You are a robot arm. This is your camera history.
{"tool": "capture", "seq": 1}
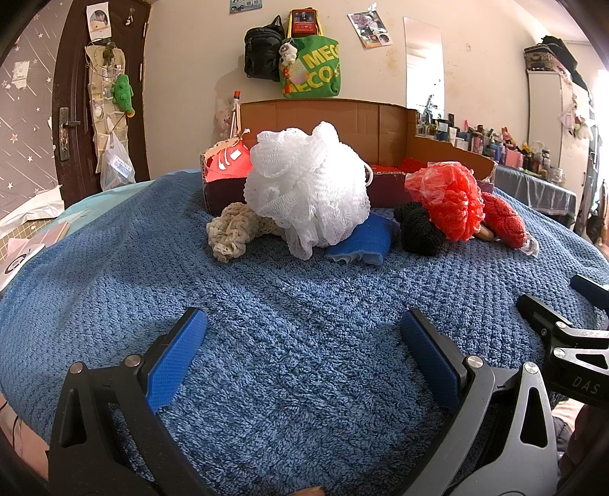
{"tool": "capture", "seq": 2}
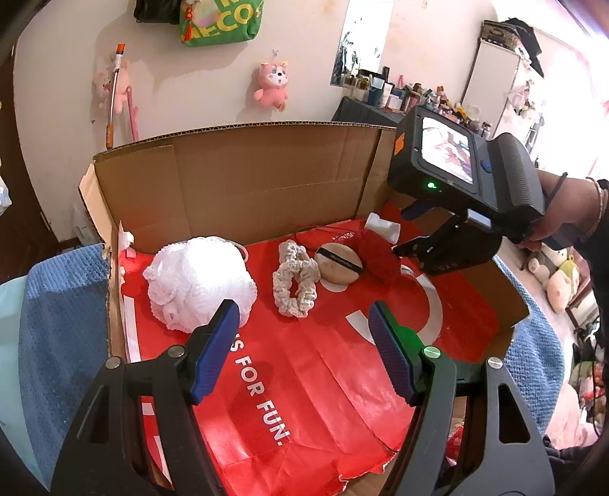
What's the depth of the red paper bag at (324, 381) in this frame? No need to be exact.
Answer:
~167 millimeters.
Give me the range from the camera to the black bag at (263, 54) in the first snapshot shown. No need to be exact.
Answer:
~897 millimeters.
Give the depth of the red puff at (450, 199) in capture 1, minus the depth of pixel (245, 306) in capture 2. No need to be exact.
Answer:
-33 millimeters.
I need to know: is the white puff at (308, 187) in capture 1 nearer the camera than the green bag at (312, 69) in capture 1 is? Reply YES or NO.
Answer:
YES.
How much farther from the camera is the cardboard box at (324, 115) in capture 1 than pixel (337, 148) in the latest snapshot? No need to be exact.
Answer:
186 millimeters.
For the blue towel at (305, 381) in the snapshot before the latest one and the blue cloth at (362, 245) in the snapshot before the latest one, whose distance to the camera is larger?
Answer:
The blue cloth.
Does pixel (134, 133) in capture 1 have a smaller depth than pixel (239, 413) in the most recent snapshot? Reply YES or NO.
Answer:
NO.
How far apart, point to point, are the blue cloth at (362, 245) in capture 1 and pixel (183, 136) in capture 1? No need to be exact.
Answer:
~1514 millimeters.
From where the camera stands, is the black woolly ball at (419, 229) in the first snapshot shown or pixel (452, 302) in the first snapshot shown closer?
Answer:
Pixel (452, 302) in the first snapshot shown.
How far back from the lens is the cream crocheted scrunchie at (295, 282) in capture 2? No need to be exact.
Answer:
~221 millimeters.
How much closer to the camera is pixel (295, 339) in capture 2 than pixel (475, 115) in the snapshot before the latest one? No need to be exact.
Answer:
967 millimeters.
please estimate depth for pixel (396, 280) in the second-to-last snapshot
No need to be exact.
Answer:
~134 millimeters.
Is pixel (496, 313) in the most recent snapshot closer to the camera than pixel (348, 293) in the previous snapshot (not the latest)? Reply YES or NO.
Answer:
NO.
